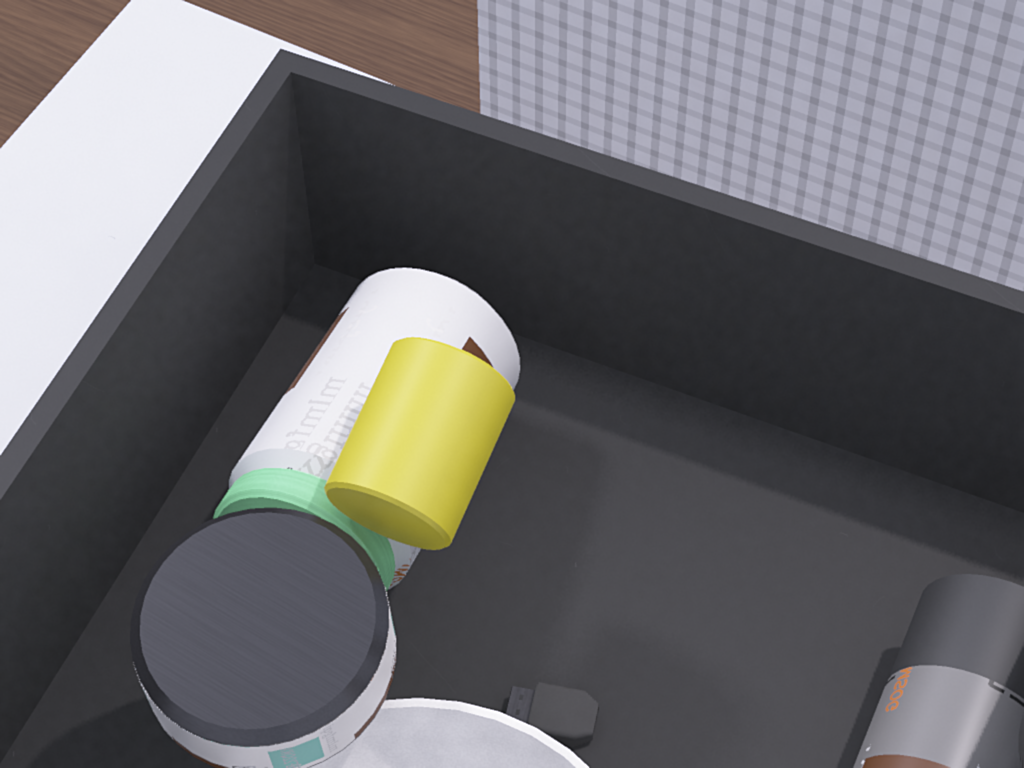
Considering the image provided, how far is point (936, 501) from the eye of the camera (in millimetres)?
894

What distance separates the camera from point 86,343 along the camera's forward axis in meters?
0.796

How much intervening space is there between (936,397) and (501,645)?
0.188 m

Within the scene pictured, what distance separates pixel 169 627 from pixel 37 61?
1404 millimetres

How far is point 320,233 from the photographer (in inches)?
37.23

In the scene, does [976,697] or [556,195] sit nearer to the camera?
[976,697]

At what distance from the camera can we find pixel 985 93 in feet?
4.343

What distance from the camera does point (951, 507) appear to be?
892 millimetres

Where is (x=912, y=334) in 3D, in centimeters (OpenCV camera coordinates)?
(14.6, -1.8, 83.5)

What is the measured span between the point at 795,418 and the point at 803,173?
0.573 meters

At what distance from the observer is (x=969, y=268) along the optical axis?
1444 millimetres

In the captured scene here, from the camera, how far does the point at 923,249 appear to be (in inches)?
57.18

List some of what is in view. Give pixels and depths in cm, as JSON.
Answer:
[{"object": "cylinder", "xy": [420, 443], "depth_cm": 76.1}]

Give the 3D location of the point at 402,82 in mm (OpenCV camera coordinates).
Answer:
(-98, -269, 2041)

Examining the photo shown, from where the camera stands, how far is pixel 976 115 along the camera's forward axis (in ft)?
4.398

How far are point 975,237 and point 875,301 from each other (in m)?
0.614

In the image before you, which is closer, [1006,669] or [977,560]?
[1006,669]
